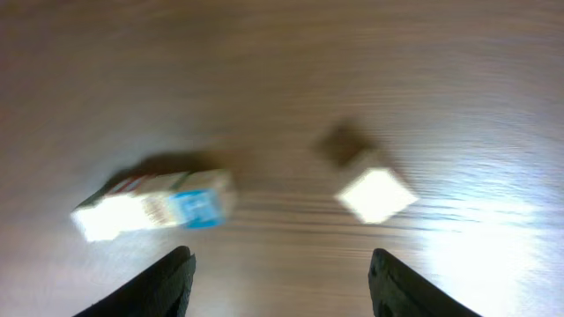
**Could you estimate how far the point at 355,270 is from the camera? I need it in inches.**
Estimated at 9.3 inches.

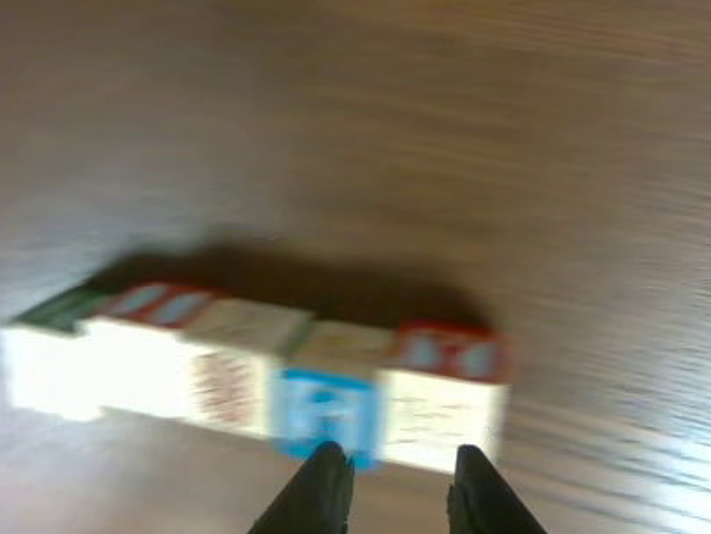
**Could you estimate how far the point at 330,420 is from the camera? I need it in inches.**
Estimated at 6.3 inches.

